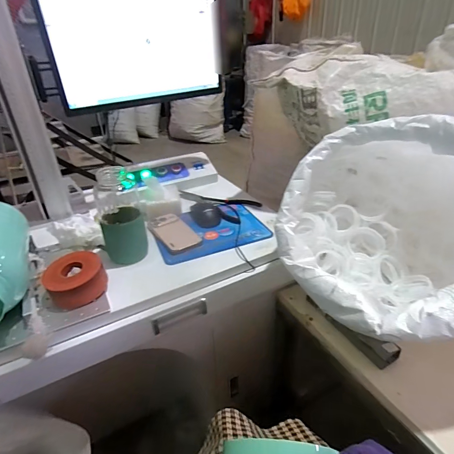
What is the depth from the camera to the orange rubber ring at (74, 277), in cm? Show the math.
Edge pixels: (46, 292), (104, 268)
Physical size across the line of sight ≈ 11.5 cm
Size in pixels = √((104 - 46)² + (292 - 268)²) = 63 px
Focal length ≈ 320 px
Distance from the camera = focal length · physical size / size in pixels = 320 · 11.5 / 63 = 58.4 cm
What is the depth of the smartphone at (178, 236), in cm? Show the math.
Edge pixels: (157, 217), (189, 248)
Physical size across the line of sight ≈ 10.6 cm
Size in pixels = √((189 - 157)² + (248 - 217)²) = 45 px
Distance from the camera = focal length · physical size / size in pixels = 320 · 10.6 / 45 = 75.4 cm
